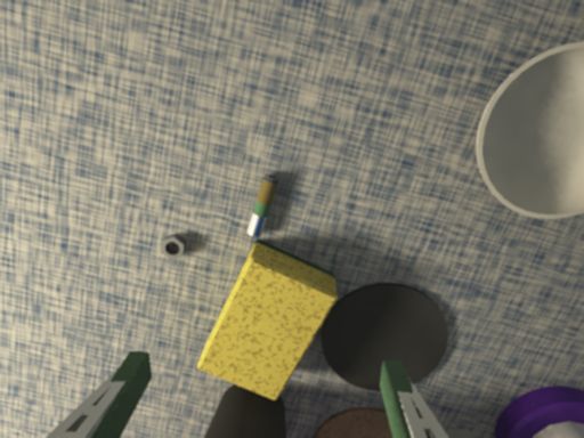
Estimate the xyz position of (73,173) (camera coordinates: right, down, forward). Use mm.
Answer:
(-155, -32, 273)

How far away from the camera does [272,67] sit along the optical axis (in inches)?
9.66

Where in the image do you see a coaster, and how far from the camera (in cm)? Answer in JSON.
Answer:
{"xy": [383, 333], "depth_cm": 30.0}

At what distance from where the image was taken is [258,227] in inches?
10.61

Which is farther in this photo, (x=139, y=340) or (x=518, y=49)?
(x=139, y=340)

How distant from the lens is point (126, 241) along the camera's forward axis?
0.288 meters

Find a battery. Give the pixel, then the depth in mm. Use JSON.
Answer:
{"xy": [262, 205], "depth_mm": 264}

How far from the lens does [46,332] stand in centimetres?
31.8

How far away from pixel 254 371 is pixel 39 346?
0.190 metres

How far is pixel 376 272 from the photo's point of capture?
0.288m

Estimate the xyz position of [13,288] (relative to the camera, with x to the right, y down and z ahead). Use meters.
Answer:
(-0.221, 0.055, 0.306)

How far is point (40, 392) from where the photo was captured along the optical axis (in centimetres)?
33.9

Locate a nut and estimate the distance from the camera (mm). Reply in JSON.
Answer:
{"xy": [172, 252], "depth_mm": 285}

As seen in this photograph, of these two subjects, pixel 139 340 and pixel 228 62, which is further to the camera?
pixel 139 340

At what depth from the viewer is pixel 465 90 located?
0.245 meters

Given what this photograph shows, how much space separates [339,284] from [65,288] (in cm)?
21.4

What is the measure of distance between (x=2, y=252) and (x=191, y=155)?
170 millimetres

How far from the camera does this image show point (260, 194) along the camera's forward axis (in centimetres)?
26.3

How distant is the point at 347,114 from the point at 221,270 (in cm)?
14.6

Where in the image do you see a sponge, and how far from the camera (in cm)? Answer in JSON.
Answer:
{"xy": [268, 321], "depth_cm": 26.5}

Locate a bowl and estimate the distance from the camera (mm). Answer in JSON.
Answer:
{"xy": [537, 136], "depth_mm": 248}

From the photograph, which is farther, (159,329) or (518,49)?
(159,329)
